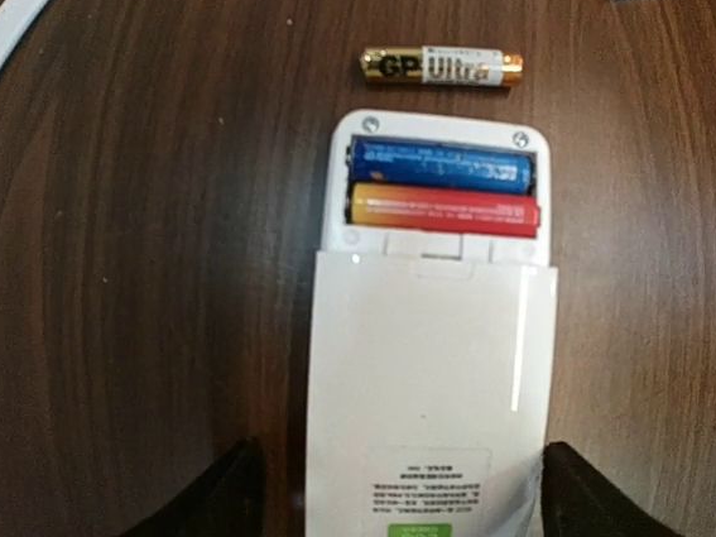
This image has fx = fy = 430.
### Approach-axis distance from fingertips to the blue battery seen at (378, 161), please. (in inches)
1.2 in.

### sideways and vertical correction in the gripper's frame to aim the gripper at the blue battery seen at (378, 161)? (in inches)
Left: 0.2 in, up: 2.6 in.

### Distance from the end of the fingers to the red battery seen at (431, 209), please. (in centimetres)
6.1 cm.

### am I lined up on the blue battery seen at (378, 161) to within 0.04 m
No.

